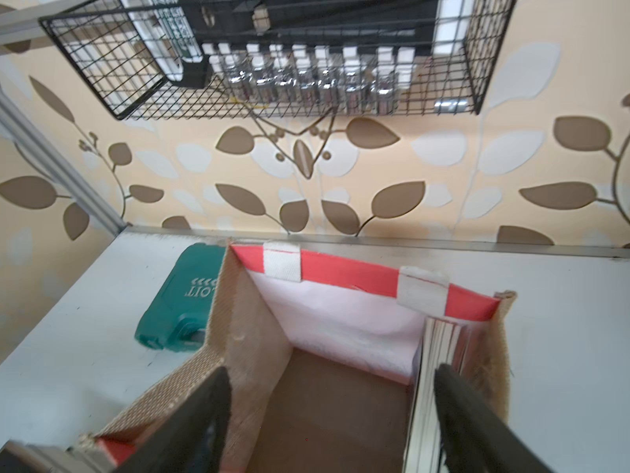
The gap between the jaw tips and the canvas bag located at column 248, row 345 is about 8 in.
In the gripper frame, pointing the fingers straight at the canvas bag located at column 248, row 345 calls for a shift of 3 in to the left and 5 in down.
